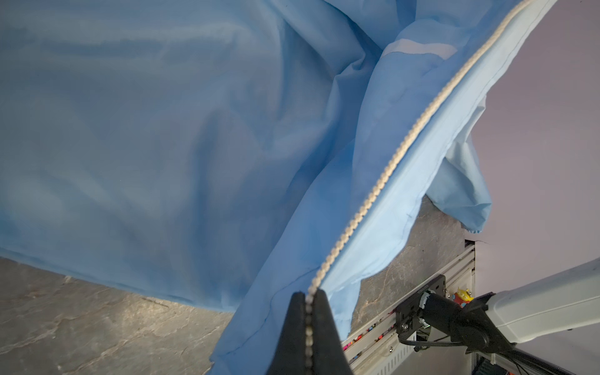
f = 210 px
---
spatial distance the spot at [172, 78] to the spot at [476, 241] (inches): 32.4
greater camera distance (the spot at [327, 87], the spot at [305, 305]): spot at [327, 87]
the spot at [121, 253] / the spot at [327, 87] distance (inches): 10.0
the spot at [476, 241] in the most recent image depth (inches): 25.1
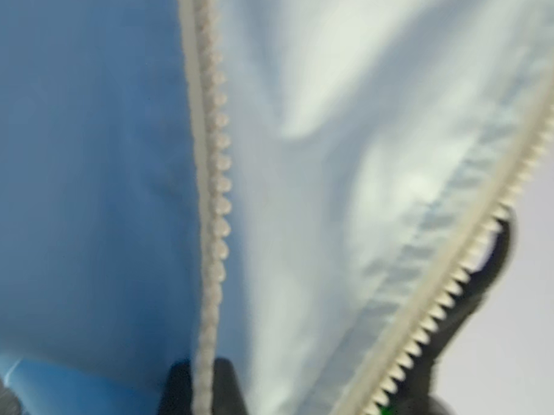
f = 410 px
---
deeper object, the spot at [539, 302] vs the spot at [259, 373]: spot at [539, 302]
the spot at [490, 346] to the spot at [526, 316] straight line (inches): 2.3
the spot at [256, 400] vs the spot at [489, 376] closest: spot at [256, 400]
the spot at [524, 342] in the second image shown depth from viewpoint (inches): 24.6
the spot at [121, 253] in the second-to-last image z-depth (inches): 7.0
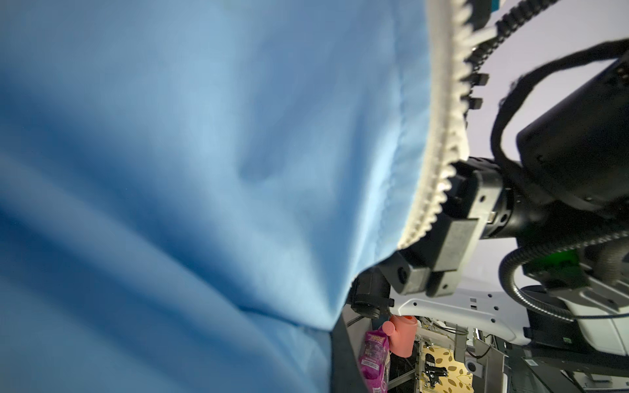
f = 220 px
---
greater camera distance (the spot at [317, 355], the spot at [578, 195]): spot at [578, 195]
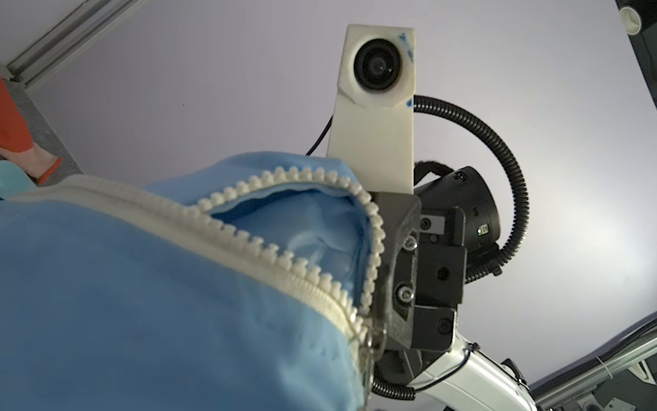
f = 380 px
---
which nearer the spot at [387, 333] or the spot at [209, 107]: spot at [387, 333]
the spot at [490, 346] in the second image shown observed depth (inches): 24.7
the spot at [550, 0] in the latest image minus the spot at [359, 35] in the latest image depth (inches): 19.0
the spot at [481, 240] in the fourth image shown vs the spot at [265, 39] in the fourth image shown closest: spot at [481, 240] in the fourth image shown
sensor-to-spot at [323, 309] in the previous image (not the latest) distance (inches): 3.3
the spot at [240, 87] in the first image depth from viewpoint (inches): 8.3
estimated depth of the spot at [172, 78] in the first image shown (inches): 7.3
